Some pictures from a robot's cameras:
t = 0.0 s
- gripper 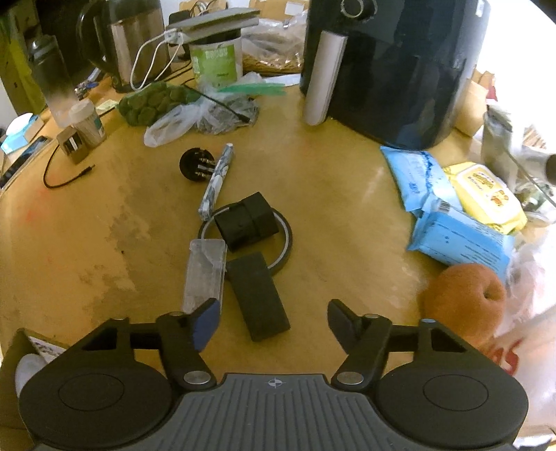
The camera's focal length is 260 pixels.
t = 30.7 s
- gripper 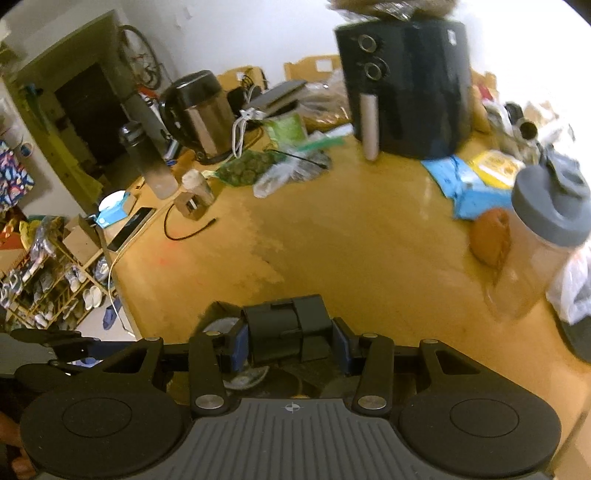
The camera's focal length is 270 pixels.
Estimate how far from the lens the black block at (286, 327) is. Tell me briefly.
I'd say 0.13 m.
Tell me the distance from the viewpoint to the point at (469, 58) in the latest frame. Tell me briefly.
0.36 m or so.
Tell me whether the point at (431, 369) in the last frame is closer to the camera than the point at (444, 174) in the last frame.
Yes.
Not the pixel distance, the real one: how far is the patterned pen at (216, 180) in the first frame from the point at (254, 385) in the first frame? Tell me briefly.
Roughly 0.24 m in a straight line.
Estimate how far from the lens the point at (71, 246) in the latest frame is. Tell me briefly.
Depth: 1.31 m.
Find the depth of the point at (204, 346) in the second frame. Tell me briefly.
It's 0.09 m away.
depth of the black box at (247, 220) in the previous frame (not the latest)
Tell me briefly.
The depth is 0.22 m.
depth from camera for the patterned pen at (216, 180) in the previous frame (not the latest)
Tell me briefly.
Maybe 0.26 m.
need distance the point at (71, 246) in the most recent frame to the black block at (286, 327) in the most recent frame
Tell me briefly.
Around 1.81 m, point to point.
